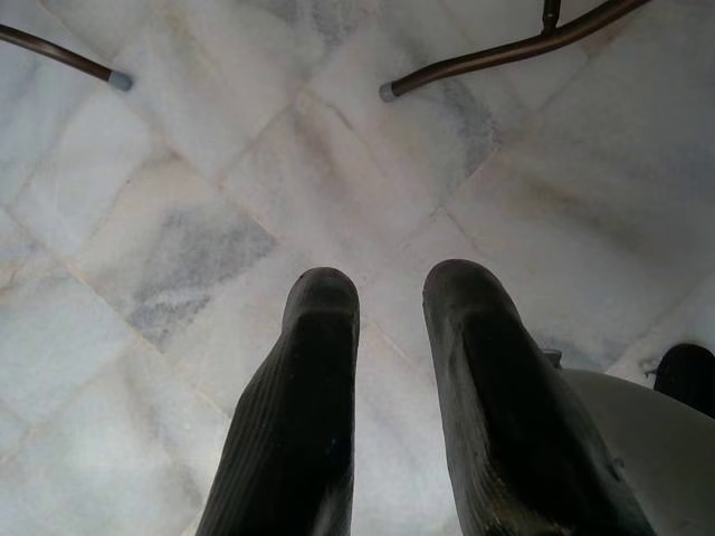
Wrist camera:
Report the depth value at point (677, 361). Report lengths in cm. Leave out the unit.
60.5
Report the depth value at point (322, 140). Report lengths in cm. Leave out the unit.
67.7
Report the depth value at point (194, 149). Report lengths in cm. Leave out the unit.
69.9
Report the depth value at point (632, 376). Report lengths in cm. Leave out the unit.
61.4
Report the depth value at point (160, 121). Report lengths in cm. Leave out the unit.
71.0
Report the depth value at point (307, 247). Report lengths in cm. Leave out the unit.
66.6
